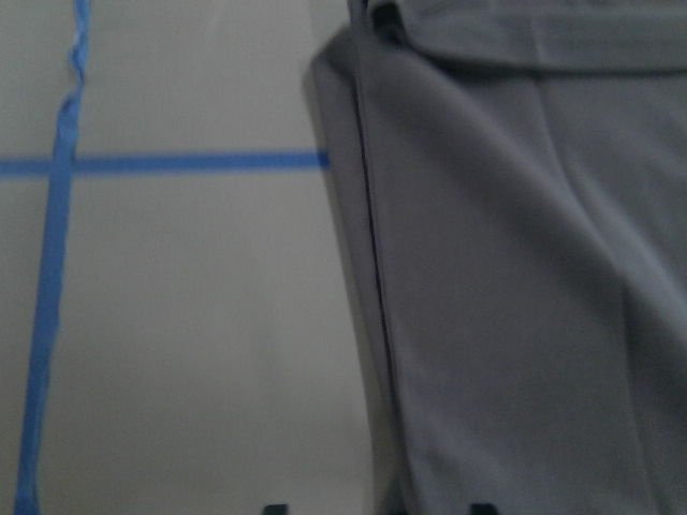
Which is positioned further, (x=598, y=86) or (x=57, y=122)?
(x=598, y=86)

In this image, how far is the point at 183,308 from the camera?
0.209 meters

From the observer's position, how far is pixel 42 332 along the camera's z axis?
0.202 m

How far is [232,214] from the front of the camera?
22.3 cm

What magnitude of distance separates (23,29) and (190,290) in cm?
15.9

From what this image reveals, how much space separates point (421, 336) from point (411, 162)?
0.083 metres

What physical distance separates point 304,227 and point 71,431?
0.123 m

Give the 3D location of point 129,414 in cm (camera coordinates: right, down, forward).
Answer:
(-8.4, 6.0, 19.5)

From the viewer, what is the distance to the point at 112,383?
7.80 inches

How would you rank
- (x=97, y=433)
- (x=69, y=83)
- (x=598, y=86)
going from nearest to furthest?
(x=97, y=433) → (x=69, y=83) → (x=598, y=86)

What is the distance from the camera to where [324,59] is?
9.91 inches

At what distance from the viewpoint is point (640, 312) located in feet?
0.720

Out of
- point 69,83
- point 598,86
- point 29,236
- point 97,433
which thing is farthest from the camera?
point 598,86

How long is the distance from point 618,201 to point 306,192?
5.95 inches

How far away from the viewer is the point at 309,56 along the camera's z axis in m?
0.252

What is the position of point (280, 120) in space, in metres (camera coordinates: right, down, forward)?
(-0.030, -0.067, 0.240)

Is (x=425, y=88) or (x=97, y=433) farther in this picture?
(x=425, y=88)

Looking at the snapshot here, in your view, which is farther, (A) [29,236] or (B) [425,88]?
(B) [425,88]

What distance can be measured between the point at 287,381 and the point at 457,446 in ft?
0.242

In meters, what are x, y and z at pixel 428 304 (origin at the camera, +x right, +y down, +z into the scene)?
(0.037, 0.019, 0.219)

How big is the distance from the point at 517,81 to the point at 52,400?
10.23 inches

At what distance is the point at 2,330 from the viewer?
200 mm

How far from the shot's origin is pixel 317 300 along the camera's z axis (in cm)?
21.5
